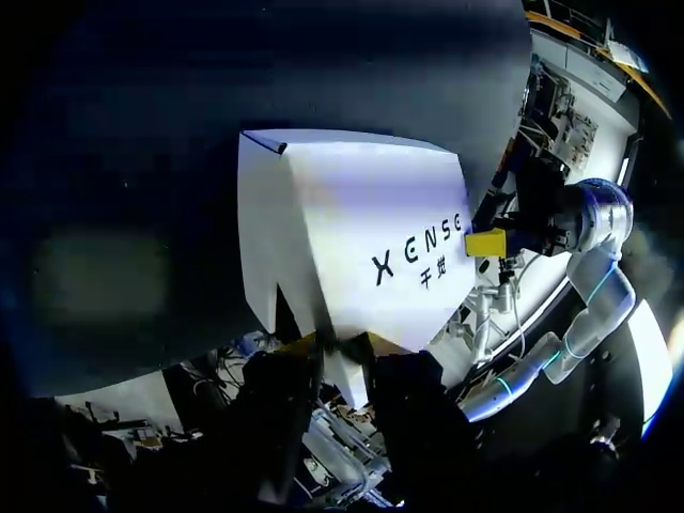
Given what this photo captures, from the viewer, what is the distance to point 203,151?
95 mm

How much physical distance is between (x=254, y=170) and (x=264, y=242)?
0.115ft

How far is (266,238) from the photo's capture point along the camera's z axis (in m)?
0.103

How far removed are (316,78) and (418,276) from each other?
139 millimetres

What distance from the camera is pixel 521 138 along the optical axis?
2749 mm

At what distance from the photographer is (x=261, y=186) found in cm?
9.1

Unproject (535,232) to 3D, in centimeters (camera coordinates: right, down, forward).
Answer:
(19.7, -1.9, 16.9)

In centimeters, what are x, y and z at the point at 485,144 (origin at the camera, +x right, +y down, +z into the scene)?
(28.5, -21.4, 35.2)

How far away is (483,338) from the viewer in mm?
1171

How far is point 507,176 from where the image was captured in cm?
329.4

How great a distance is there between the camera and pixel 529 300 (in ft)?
11.366

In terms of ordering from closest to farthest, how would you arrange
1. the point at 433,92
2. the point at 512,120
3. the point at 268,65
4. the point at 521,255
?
the point at 268,65
the point at 433,92
the point at 512,120
the point at 521,255

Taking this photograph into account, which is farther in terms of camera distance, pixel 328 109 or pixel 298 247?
pixel 328 109

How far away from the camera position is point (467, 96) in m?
0.214

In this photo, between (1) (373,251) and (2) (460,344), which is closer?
(1) (373,251)

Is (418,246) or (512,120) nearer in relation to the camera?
(418,246)

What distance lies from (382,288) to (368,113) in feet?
0.423

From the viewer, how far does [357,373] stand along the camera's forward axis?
0.339 ft

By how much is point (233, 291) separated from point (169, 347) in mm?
92

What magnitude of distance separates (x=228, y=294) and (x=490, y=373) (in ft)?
18.340

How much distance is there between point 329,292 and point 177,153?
10.4cm

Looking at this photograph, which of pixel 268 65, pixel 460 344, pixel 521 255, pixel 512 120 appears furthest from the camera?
pixel 460 344

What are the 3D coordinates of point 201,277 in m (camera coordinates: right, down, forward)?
(-0.103, 0.019, 0.139)
